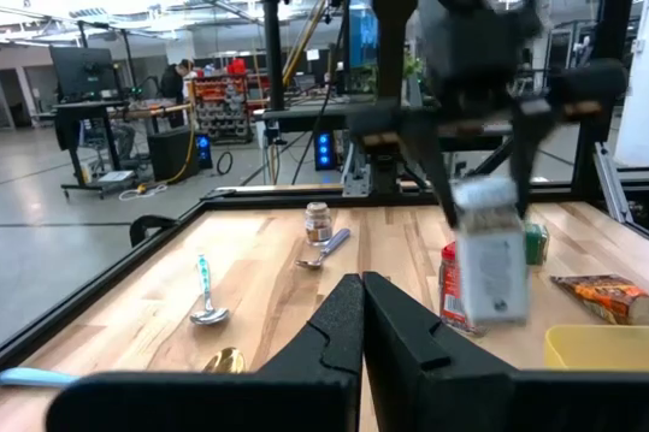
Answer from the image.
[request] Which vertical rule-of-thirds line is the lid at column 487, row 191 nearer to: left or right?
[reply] Right
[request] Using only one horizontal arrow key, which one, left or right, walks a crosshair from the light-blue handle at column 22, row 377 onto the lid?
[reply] Right
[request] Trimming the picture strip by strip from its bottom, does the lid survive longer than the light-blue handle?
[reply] Yes
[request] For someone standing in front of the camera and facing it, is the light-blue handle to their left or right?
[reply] Right
